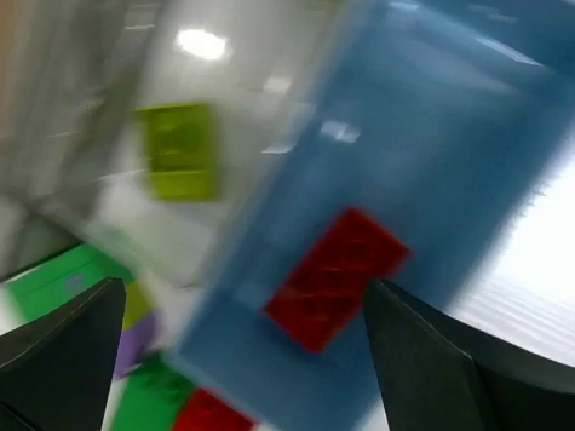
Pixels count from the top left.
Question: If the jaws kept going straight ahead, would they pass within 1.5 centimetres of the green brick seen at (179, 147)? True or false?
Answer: False.

